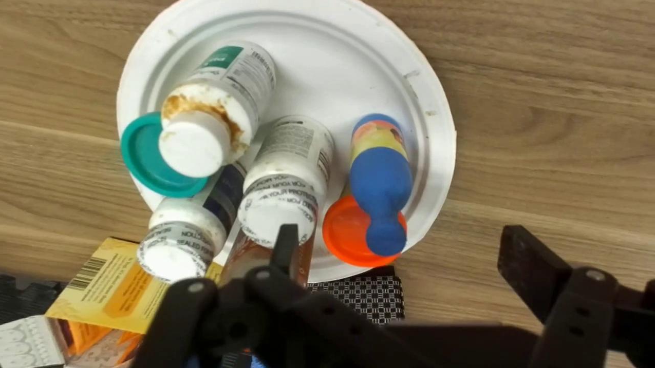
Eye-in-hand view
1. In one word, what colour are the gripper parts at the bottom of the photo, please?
Black
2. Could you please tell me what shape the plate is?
It is round.
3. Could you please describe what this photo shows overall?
Several bottles and round, lid-like objects are gathered on and around a plate on a wood-grain surface. Some packaging and a dark patterned item lie near the lower left, partly hidden. Black gripper parts reach in from the bottom and right edges.
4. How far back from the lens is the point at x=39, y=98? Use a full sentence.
The estimated depth of the point at x=39, y=98 from the camera is 25.9 cm.
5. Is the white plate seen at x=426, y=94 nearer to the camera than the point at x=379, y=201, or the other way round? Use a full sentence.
Of the white plate seen at x=426, y=94 and the point at x=379, y=201, the one nearer the lens is the point at x=379, y=201.
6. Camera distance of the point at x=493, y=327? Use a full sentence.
From the viewpoint of this photo, the point at x=493, y=327 is 9.5 cm away.
